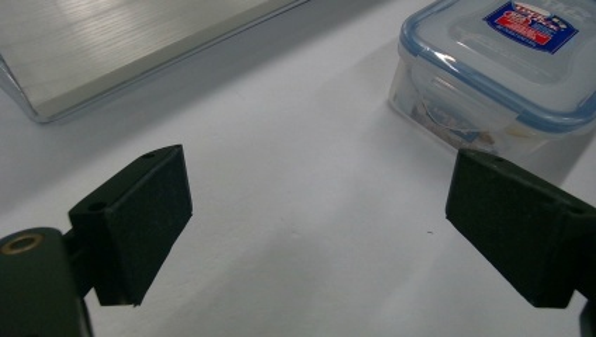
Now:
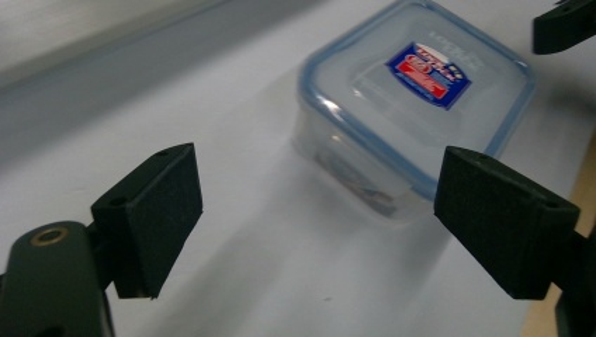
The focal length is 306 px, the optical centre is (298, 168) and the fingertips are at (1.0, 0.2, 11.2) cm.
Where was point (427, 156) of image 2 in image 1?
[535, 91]
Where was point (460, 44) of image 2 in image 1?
[562, 0]
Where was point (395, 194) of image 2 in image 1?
[499, 131]
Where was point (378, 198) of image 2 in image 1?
[478, 143]
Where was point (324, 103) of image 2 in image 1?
[426, 49]
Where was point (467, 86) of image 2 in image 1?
[573, 34]
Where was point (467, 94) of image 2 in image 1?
[574, 41]
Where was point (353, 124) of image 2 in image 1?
[456, 65]
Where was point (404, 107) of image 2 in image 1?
[506, 52]
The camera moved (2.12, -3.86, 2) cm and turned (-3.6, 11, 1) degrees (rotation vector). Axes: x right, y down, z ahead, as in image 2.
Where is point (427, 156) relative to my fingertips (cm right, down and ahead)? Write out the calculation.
In image 1: (535, 91)
Lens distortion: small
Corrected for the turn = (535, 91) rotated by (3.6, -11, -1) degrees = (454, 77)
Disparity in y = 77 − 156 = -79 px
Pixels from centre = 77 − 168 = -91 px
Depth = (focal length × move down − pixels from centre × move ahead) ÷ disparity = (306 × (-3.86) − (-91) × 2) ÷ (-79) = (-1181.16 − (-182)) ÷ (-79) = -999.16 ÷ (-79) = 12.6 cm
Right of the camera = (x − centre x) × depth ÷ focal length = (427 − 298) × 12.6 ÷ 306 = 5.3 cm
Down from the camera = (y − centre y) × depth ÷ focal length = (156 − 168) × 12.6 ÷ 306 = -0.5 cm
Offset = (right, down, depth) − fingertips = (5.3, -0.5, 12.6) − (1.0, 0.2, 11.2) = (4.3, -0.7, 1.4) cm
Between the fingers? no
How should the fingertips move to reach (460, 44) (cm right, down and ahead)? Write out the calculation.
In image 1: (562, 0)
Lens distortion: small
Corrected for the turn = (562, 0) rotated by (3.6, -11, -1) degrees = (477, -6)
Disparity in y = -6 − 44 = -50 px
Pixels from centre = -6 − 168 = -174 px
Depth = (focal length × move down − pixels from centre × move ahead) ÷ disparity = (306 × (-3.86) − (-174) × 2) ÷ (-50) = (-1181.16 − (-348)) ÷ (-50) = -833.16 ÷ (-50) = 16.7 cm
Right of the camera = (x − centre x) × depth ÷ focal length = (460 − 298) × 16.7 ÷ 306 = 8.8 cm
Down from the camera = (y − centre y) × depth ÷ focal length = (44 − 168) × 16.7 ÷ 306 = -6.8 cm
Offset = (right, down, depth) − fingertips = (8.8, -6.8, 16.7) − (1.0, 0.2, 11.2) = (7.8, -7.0, 5.5) cm
Between the fingers? no
